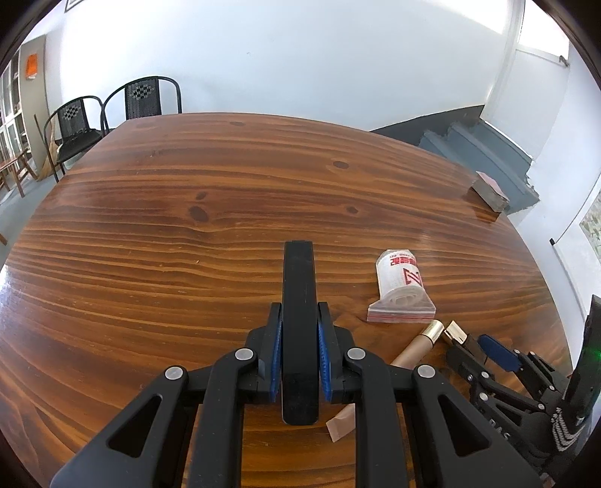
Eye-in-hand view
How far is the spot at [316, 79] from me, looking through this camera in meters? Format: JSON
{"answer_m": 1.25}
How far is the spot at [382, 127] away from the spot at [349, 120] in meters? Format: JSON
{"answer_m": 0.27}
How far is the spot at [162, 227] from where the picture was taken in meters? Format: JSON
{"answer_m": 0.20}
